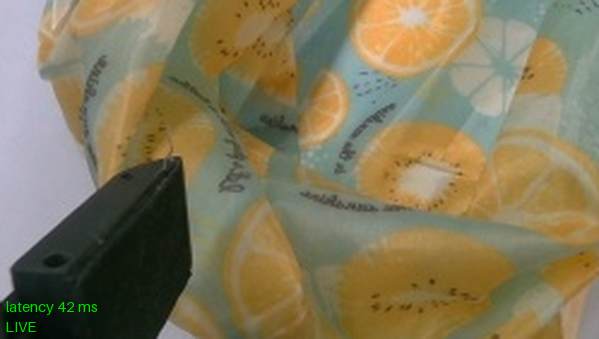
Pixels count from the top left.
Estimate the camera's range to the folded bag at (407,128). The folded bag at (407,128) sits about 19.4 cm away.
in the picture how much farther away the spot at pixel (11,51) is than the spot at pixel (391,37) I'd say 3.4 cm.
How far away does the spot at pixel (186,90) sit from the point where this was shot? It's roughly 15.1 cm from the lens.
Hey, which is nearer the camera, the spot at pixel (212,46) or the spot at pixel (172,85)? I'd say the spot at pixel (172,85).
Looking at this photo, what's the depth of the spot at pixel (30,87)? Maybe 23.3 cm.
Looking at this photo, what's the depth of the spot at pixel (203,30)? It's 16.8 cm away.
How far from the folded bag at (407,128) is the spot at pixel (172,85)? They're about 9.0 cm apart.
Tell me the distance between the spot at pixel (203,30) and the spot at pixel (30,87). It's about 10.7 cm.
